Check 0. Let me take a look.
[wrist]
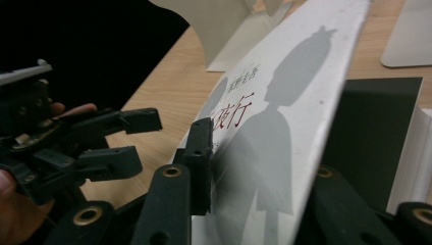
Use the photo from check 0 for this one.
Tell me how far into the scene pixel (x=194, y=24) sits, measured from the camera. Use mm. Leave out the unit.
313
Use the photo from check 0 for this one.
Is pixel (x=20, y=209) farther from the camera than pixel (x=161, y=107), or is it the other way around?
pixel (x=161, y=107)
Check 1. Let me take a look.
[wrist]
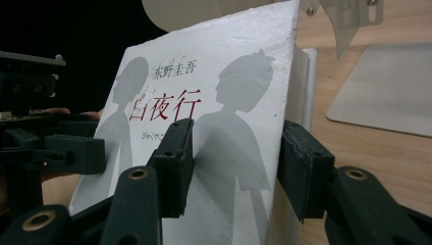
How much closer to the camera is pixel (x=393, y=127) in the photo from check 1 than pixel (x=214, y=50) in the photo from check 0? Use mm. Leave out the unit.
171
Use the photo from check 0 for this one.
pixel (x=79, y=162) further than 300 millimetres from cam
no
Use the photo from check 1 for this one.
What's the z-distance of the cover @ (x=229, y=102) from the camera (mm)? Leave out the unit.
101
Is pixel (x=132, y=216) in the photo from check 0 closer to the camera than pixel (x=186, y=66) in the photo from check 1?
yes
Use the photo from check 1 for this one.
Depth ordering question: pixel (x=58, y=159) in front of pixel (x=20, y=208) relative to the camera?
yes
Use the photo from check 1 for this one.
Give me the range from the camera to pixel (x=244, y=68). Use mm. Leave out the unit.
103
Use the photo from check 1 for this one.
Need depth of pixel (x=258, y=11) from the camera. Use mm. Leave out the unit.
113
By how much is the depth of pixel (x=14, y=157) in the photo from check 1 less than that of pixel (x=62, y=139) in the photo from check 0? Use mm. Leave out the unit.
60
